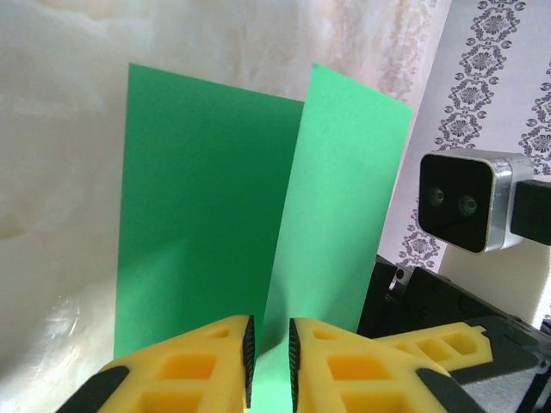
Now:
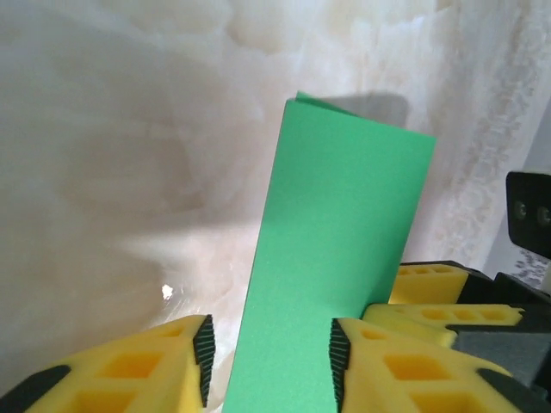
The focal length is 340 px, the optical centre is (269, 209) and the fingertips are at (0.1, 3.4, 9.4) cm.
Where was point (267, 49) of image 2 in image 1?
[94, 12]
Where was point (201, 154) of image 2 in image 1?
[3, 163]
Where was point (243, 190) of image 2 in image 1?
[88, 204]
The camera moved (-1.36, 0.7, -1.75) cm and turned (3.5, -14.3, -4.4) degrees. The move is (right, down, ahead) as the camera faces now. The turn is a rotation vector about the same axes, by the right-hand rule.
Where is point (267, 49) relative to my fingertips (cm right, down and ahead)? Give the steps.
Same point in image 1: (94, 12)
Lens distortion: small
Corrected for the turn = (94, 12) rotated by (-3.5, 14.3, 4.4) degrees = (207, 45)
Disparity in x = 207 − 267 = -60 px
Pixels from centre = 207 − 269 = -62 px
Depth = (focal length × move right − pixels from centre × move ahead) ÷ disparity = (340 × (-1.36) − (-62) × (-1.75)) ÷ (-60) = (-462.4 − 108.5) ÷ (-60) = -570.9 ÷ (-60) = 9.5 cm
Right of the camera = (x − centre x) × depth ÷ focal length = (267 − 269) × 9.5 ÷ 340 = -0.1 cm
Down from the camera = (y − centre y) × depth ÷ focal length = (49 − 209) × 9.5 ÷ 340 = -4.5 cm
Offset = (right, down, depth) − fingertips = (-0.1, -4.5, 9.5) − (0.1, 3.4, 9.4) = (-0.2, -7.9, 0.1) cm
Between the fingers? no
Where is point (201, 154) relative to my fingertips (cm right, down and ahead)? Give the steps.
Same point in image 1: (3, 163)
Lens distortion: small
Corrected for the turn = (3, 163) rotated by (-3.5, 14.3, 4.4) degrees = (123, 175)
Disparity in x = 123 − 201 = -78 px
Pixels from centre = 123 − 269 = -146 px
Depth = (focal length × move right − pixels from centre × move ahead) ÷ disparity = (340 × (-1.36) − (-146) × (-1.75)) ÷ (-78) = (-462.4 − 255.5) ÷ (-78) = -717.9 ÷ (-78) = 9.2 cm
Right of the camera = (x − centre x) × depth ÷ focal length = (201 − 269) × 9.2 ÷ 340 = -1.8 cm
Down from the camera = (y − centre y) × depth ÷ focal length = (154 − 209) × 9.2 ÷ 340 = -1.5 cm
Offset = (right, down, depth) − fingertips = (-1.8, -1.5, 9.2) − (0.1, 3.4, 9.4) = (-1.9, -4.9, -0.2) cm
Between the fingers? no
